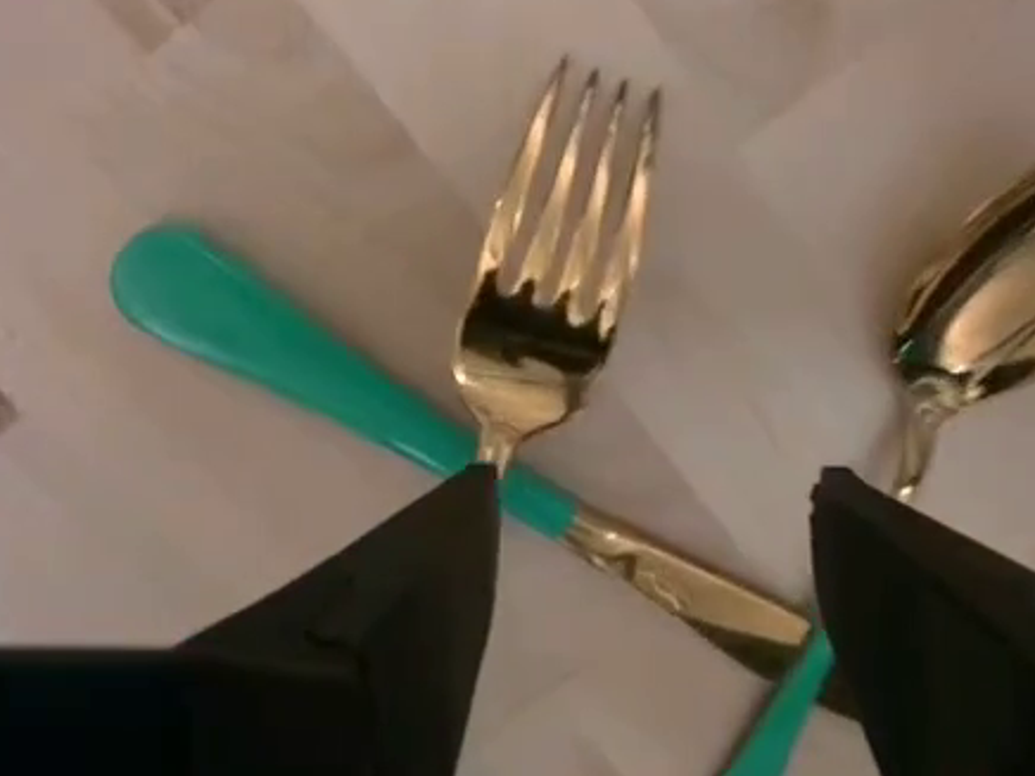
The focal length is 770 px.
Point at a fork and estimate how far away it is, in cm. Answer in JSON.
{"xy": [544, 307], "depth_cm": 12.1}
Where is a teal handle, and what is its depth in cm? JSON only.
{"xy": [195, 297], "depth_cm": 13.3}
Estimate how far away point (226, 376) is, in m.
0.142
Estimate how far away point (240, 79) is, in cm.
12.8
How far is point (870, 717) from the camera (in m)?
0.088
